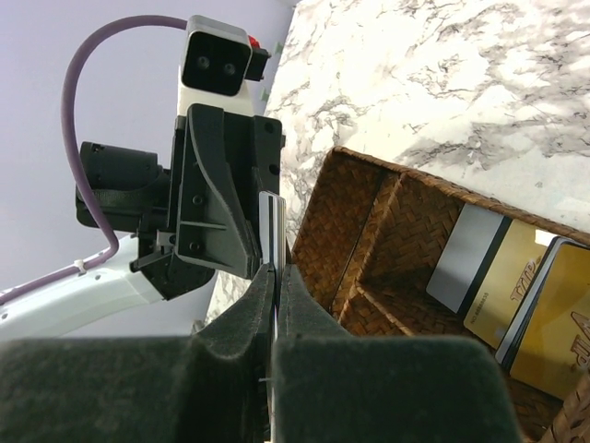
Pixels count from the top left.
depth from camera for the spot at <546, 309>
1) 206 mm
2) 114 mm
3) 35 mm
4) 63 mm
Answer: 1
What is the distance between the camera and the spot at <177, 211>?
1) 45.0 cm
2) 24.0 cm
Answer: 2
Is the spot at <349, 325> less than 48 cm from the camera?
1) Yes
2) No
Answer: 1
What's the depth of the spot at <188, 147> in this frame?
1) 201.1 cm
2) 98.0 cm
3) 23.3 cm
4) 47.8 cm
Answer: 3
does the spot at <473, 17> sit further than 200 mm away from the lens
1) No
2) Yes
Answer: 2
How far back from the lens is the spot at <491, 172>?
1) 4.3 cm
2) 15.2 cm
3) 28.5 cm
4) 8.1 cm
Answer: 3
